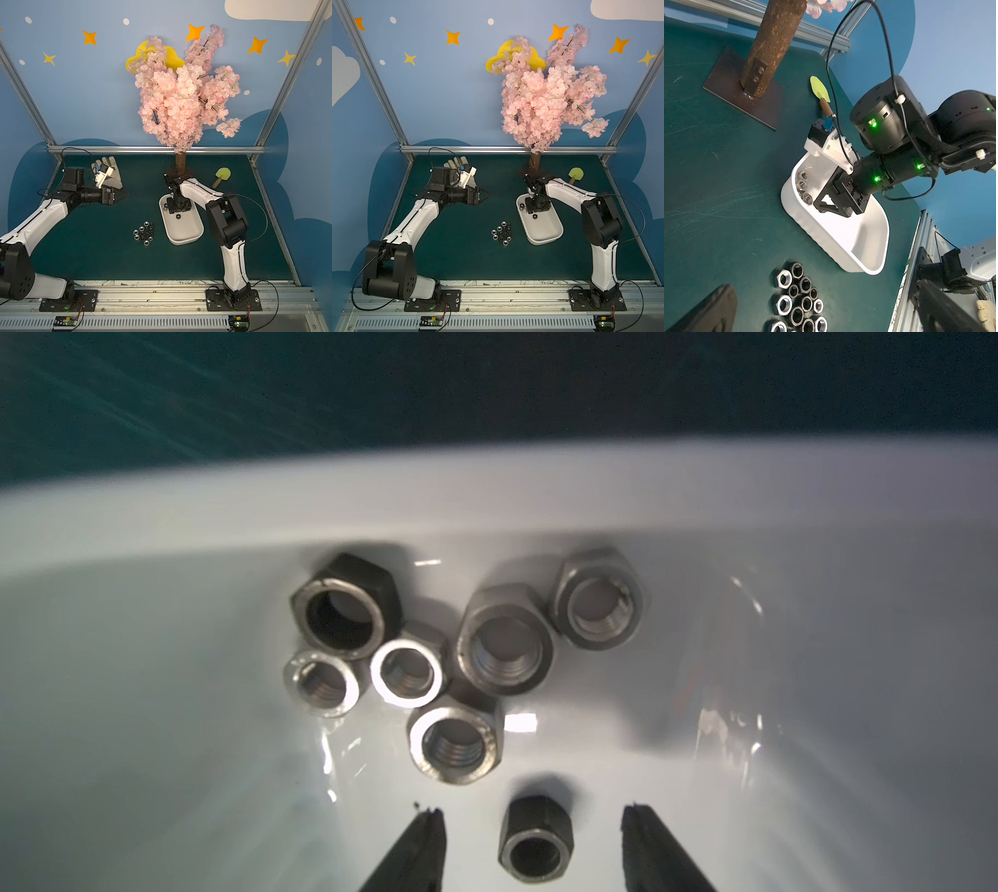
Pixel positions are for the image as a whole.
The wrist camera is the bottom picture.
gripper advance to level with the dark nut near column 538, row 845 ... 0.9 centimetres
